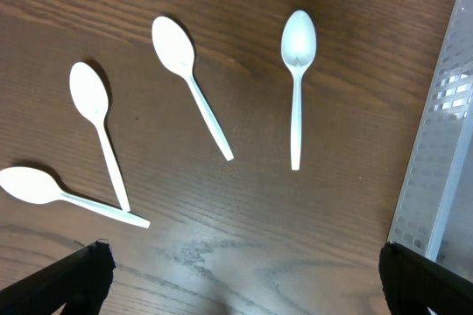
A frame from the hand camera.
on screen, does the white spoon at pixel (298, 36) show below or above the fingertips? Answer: above
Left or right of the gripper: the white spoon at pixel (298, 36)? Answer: right
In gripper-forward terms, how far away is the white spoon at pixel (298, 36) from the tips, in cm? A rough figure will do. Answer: 26
